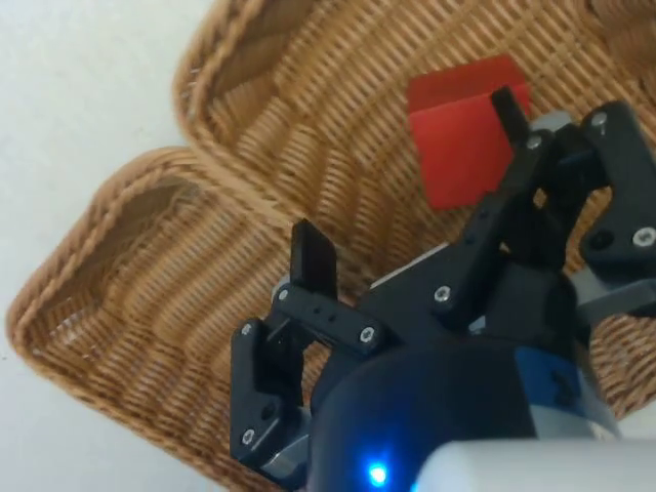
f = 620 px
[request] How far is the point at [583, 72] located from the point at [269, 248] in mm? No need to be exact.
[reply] 197
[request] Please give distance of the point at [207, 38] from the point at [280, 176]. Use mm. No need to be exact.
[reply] 71
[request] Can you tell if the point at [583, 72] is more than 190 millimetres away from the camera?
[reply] Yes
